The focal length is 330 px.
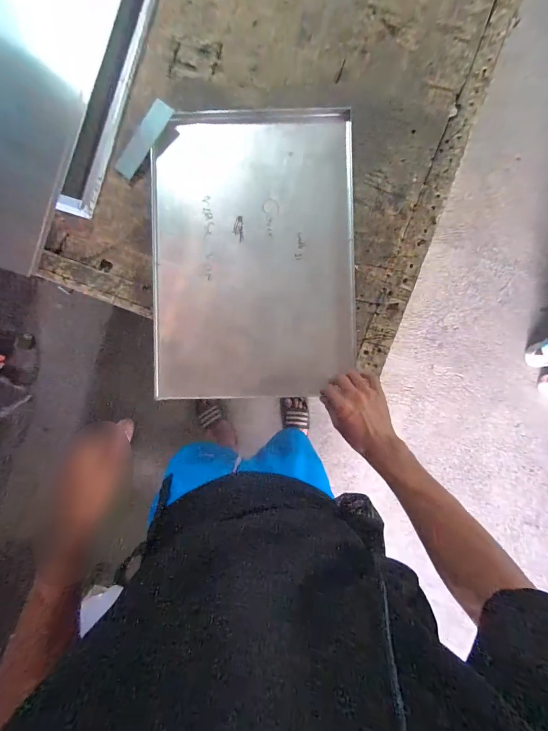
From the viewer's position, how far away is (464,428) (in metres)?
1.383

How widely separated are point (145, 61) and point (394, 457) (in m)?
0.786

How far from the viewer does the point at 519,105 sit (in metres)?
1.321

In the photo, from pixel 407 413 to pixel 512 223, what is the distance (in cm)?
88.8

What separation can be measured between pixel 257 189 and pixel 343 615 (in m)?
0.655

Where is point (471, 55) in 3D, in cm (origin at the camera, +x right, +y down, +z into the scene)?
(34.2, -53.9, 58.5)

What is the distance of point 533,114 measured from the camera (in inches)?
51.03

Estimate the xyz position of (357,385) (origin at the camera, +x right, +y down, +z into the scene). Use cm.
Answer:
(12.8, 3.1, 51.3)

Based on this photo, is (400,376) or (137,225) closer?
(137,225)

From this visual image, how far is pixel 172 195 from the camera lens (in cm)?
58.1

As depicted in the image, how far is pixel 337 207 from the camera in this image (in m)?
0.582

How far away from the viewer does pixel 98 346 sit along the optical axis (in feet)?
4.619

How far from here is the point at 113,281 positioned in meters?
0.585

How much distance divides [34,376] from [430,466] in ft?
5.690

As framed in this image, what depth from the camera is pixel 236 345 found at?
584 millimetres

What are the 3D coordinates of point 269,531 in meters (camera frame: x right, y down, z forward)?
(-0.007, 0.241, 0.476)

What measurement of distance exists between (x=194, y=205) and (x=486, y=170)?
1.439m

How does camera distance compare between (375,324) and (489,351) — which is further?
(489,351)

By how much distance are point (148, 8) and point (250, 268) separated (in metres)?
0.493

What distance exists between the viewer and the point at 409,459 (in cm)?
47.0
